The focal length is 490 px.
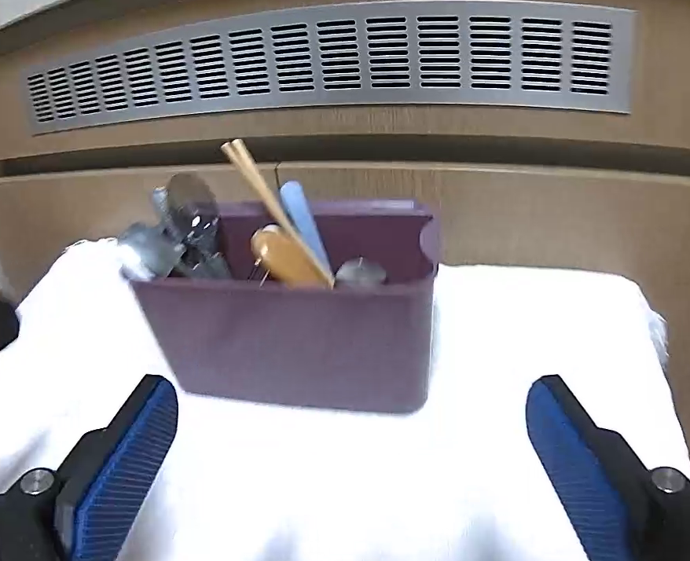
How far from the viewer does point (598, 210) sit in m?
0.358

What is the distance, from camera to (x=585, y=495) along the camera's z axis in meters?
0.081

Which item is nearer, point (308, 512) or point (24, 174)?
point (308, 512)

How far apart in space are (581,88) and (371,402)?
10.55 inches

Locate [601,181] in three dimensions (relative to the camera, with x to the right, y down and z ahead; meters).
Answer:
(0.206, -0.077, 0.343)

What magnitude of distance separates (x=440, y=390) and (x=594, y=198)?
20.1cm

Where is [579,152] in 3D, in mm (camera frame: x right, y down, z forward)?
(188, -100, 345)

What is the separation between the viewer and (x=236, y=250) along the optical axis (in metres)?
0.332

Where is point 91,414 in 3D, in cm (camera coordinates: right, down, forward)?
(-18.8, 10.3, 31.7)

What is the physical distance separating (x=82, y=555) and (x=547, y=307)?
360 millimetres

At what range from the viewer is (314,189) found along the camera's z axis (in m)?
0.418

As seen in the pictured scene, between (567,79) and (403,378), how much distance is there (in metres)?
0.241

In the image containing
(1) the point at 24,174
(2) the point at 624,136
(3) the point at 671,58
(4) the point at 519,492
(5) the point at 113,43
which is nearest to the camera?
(4) the point at 519,492

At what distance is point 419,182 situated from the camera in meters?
0.388

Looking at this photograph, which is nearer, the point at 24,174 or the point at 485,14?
the point at 485,14

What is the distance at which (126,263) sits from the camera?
0.285m

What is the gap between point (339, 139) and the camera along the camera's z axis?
39.0 cm

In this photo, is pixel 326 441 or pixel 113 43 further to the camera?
pixel 113 43

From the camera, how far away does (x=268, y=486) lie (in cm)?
26.7

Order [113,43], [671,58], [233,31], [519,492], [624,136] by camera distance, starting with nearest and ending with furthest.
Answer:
[519,492]
[671,58]
[624,136]
[233,31]
[113,43]

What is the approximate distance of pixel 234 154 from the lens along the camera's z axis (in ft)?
0.994

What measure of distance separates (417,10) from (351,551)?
347 mm

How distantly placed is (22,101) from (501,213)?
1.708 feet
